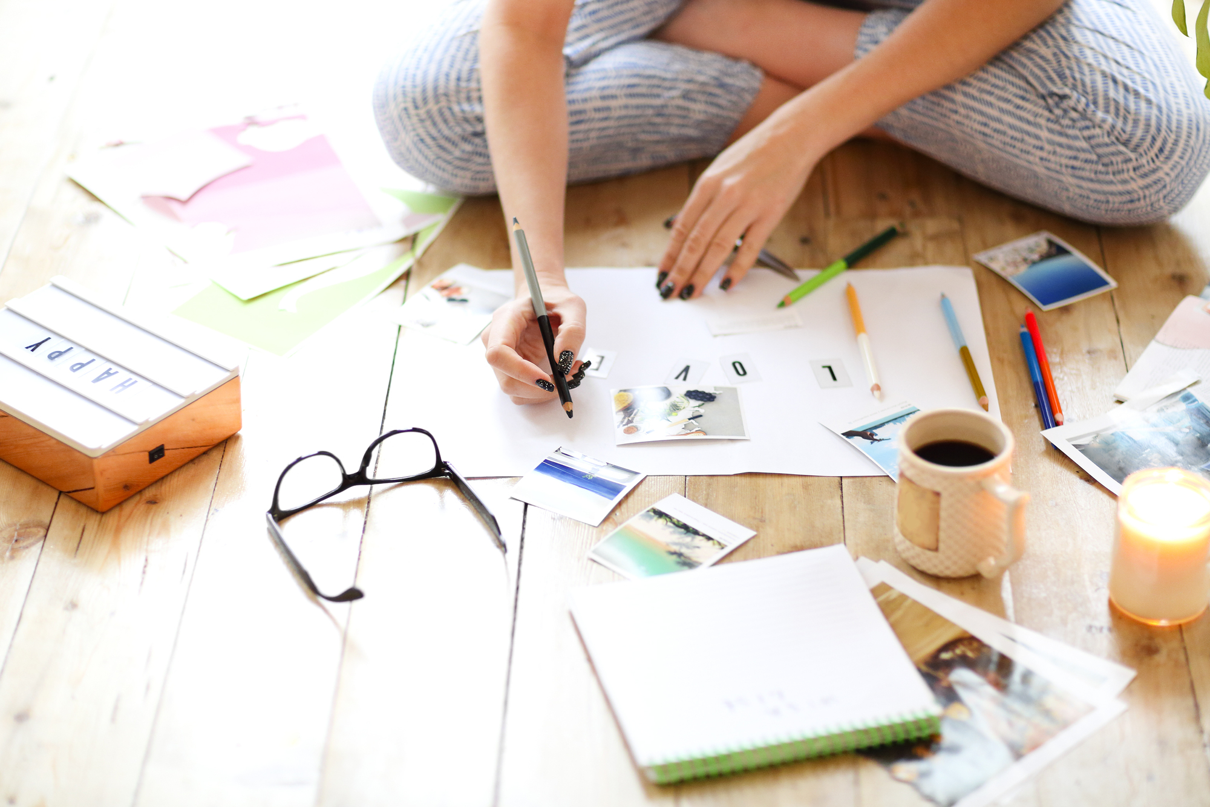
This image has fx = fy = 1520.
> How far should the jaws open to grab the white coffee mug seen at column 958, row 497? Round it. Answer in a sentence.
To grasp the white coffee mug seen at column 958, row 497, the gripper must open about 0.08m.
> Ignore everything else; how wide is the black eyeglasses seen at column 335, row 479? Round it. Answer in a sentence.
Width-wise, the black eyeglasses seen at column 335, row 479 comes in at 0.13m.
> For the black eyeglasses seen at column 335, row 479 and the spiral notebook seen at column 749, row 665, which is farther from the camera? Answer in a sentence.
In terms of distance to the camera, between the black eyeglasses seen at column 335, row 479 and the spiral notebook seen at column 749, row 665 the larger belongs to the black eyeglasses.
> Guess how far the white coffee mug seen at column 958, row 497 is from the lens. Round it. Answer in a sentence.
From where the picture was taken, the white coffee mug seen at column 958, row 497 is about 0.87m away.
